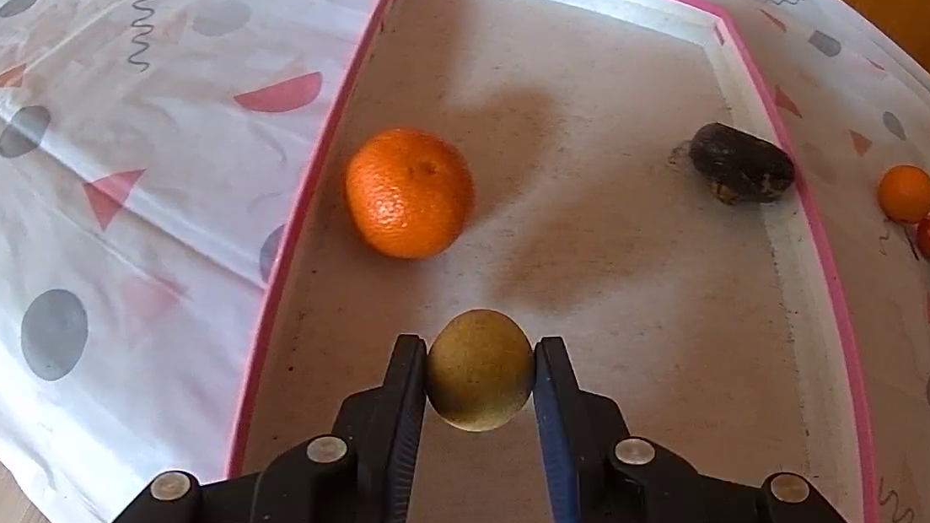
Input: Would 'it's to the left of the orange at pixel 407,185' be a correct hint for locating the dark fruit at pixel 744,169 in this photo?
a) yes
b) no
Output: b
Input: If the wrist camera were rolled a full turn about its viewing axis before the shot, which side of the orange at pixel 407,185 would the dark fruit at pixel 744,169 appear on, left or right?
a) right
b) left
Output: a
Input: Comparing closeness to the camera, which of these claims is a mistake: the yellow fruit at pixel 478,371 is nearer or the dark fruit at pixel 744,169 is nearer?
a) the yellow fruit is nearer
b) the dark fruit is nearer
Output: b
